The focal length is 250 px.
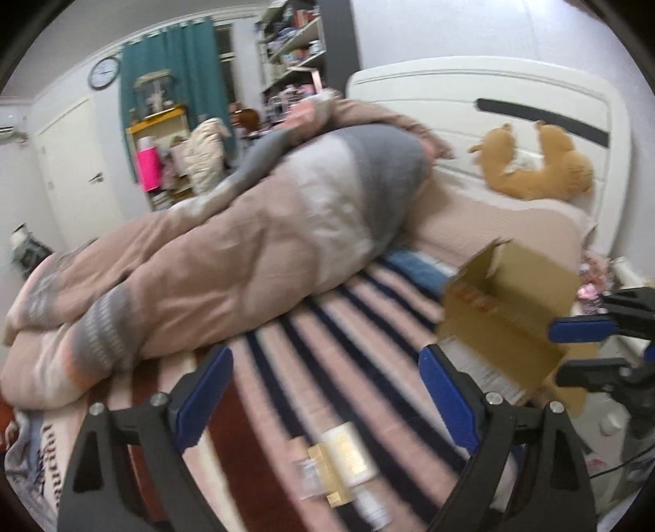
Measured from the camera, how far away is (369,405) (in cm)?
31.0

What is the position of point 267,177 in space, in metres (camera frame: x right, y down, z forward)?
(-0.119, -0.199, 0.465)

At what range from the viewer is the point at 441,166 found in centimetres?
92.4

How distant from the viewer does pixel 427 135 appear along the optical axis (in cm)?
60.0

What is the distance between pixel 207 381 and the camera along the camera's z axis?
0.274ft

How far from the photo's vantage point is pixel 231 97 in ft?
7.078

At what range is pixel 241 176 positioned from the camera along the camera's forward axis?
0.440 m

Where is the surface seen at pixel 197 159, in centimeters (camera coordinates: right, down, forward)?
(-96.3, -87.5, 155.4)

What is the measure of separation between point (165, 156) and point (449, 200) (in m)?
2.553

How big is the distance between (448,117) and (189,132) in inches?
97.05

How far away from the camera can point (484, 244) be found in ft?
1.556

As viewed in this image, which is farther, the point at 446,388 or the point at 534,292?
the point at 534,292

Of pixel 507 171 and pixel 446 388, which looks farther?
pixel 507 171

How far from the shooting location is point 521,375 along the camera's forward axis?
0.187 meters

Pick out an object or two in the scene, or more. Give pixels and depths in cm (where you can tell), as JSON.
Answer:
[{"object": "gold packet", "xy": [344, 463], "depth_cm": 23.7}, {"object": "bunched quilt", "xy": [246, 254], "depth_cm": 42.5}, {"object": "striped bed sheet", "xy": [287, 409], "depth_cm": 31.7}, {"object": "cardboard box", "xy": [503, 311], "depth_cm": 18.5}, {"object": "small white bottle", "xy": [371, 508]}, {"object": "plush toy", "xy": [540, 168]}]

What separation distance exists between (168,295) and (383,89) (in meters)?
1.322

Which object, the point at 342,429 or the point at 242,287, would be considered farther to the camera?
the point at 242,287

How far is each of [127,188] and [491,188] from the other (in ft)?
10.412
